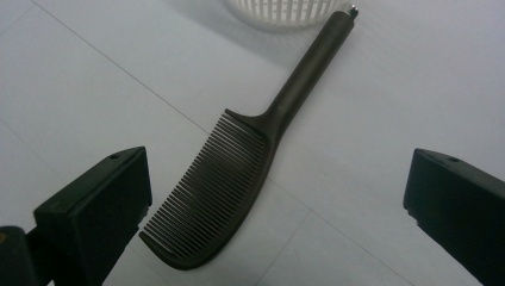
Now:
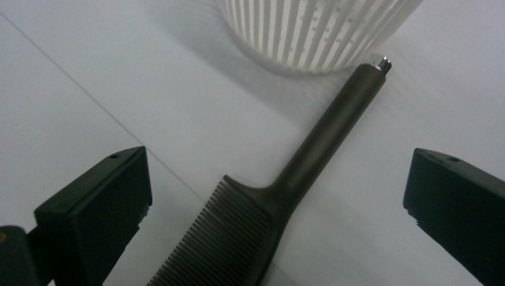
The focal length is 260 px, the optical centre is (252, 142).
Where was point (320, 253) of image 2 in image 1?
[310, 168]
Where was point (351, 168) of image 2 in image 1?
[332, 99]
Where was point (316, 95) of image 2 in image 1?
[299, 46]
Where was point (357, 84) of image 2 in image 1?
[330, 27]
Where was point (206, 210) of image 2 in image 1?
[212, 139]
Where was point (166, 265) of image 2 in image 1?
[179, 186]
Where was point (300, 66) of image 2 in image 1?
[283, 21]
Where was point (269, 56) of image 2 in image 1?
[258, 17]
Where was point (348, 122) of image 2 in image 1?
[325, 57]
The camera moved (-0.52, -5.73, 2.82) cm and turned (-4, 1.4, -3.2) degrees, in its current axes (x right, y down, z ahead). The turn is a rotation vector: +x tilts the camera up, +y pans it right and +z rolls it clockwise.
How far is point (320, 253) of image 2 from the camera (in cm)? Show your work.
Same point in image 1: (310, 168)
Lens distortion: small
Without the rotation = (310, 168) rotated by (4, -1.4, 3.2) degrees = (302, 153)
Shift in y = 153 − 253 = -100 px
Pixels from centre = 153 − 142 = 11 px
Depth = (focal length × move down − pixels from centre × move ahead) / shift = (260 × (-5.73) − 11 × 2.82) / (-100) = (-1489.8 − 31.02) / (-100) = -1520.82 / (-100) = 15.2 cm
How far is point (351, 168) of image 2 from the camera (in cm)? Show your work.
Same point in image 1: (332, 99)
Lens distortion: small
Without the rotation = (332, 99) rotated by (4, -1.4, 3.2) degrees = (329, 85)
Shift in y = 85 − 168 = -83 px
Pixels from centre = 85 − 142 = -57 px
Depth = (focal length × move down − pixels from centre × move ahead) / shift = (260 × (-5.73) − (-57) × 2.82) / (-83) = (-1489.8 − (-160.74)) / (-83) = -1329.06 / (-83) = 16.0 cm
